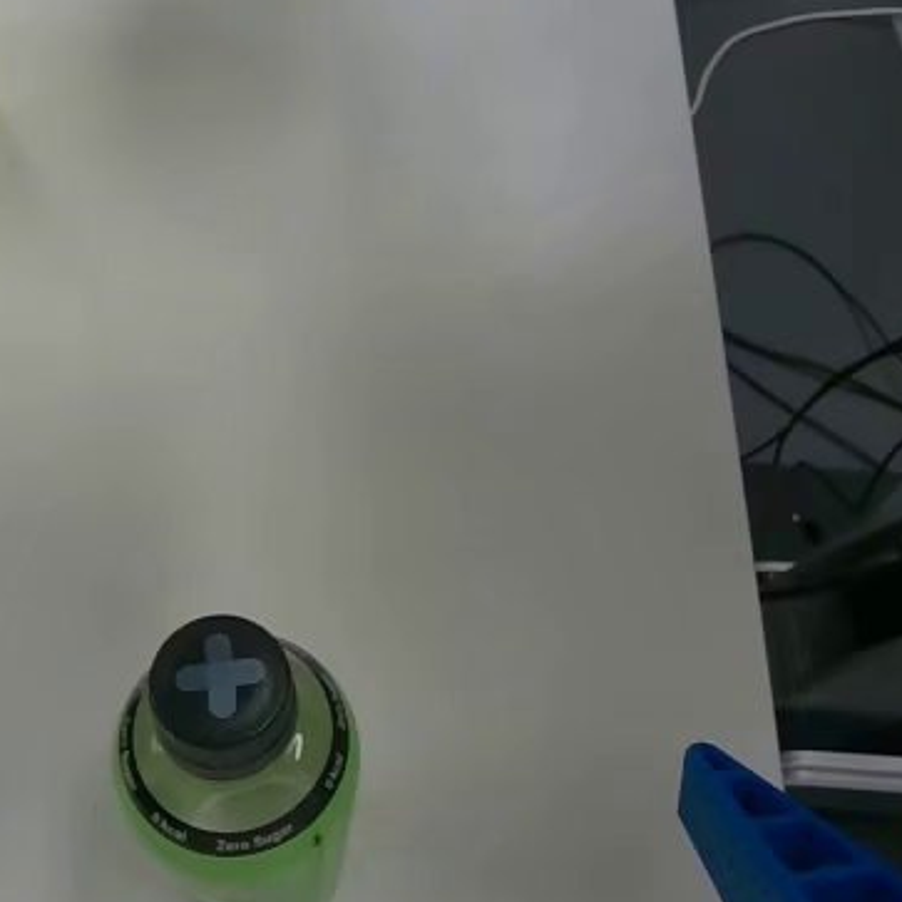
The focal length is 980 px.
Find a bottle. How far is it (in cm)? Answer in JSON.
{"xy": [237, 779], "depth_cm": 21.1}
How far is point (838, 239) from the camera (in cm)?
174.9
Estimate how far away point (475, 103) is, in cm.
60.8
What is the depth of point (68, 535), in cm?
45.2
